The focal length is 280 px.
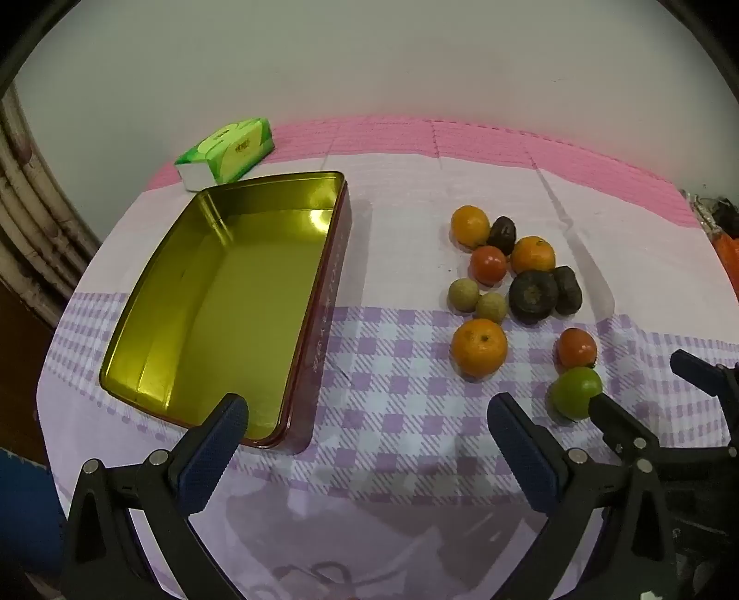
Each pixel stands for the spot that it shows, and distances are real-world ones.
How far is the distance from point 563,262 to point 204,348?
340 mm

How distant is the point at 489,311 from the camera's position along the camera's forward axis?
19.0 cm

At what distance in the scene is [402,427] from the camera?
0.170m

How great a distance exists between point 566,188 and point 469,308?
0.275 metres

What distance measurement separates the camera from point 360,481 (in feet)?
0.502

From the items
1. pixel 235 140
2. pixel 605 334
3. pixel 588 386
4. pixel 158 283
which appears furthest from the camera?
pixel 235 140

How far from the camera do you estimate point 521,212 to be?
26.9 centimetres

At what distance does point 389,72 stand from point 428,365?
46.2 centimetres

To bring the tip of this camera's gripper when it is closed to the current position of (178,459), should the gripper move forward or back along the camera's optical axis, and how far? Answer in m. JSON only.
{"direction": "back", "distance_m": 0.071}

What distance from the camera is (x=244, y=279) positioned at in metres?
0.245

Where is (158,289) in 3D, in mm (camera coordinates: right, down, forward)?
(-200, -24, 219)

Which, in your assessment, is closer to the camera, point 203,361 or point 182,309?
point 203,361

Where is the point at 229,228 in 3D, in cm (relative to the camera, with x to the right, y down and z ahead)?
(-15.8, -9.8, 28.9)

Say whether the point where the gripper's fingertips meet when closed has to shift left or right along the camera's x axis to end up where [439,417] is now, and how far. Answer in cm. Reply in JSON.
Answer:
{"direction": "right", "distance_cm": 4.6}

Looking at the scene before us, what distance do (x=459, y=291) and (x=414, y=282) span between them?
4.3 cm

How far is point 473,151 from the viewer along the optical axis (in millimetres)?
349

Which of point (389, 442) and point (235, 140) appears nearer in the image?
point (389, 442)

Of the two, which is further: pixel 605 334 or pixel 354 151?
pixel 354 151

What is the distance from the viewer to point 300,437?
15.0 cm

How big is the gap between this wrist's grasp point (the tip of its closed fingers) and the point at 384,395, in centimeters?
5.6

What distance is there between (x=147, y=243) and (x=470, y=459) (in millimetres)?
448

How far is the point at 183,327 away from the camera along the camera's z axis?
0.734ft

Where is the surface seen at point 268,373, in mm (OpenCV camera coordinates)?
(-73, 44, 196)

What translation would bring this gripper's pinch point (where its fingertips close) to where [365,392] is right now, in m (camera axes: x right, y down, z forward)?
(-0.001, 0.018, 0.054)

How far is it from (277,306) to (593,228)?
0.360m

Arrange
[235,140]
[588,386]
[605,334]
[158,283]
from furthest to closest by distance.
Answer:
[235,140] → [158,283] → [605,334] → [588,386]

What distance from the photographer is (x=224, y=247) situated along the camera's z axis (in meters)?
0.272
